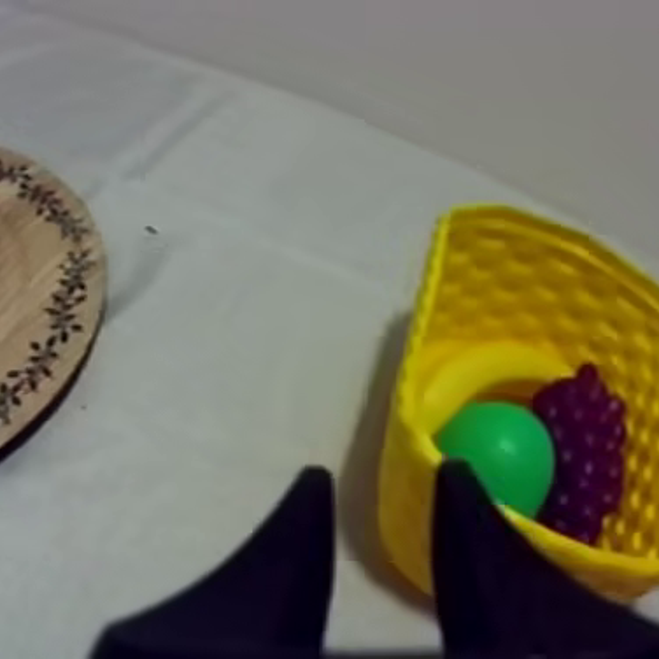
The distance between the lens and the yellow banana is 0.40 m.
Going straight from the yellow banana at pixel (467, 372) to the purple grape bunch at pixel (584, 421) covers 0.07 m.
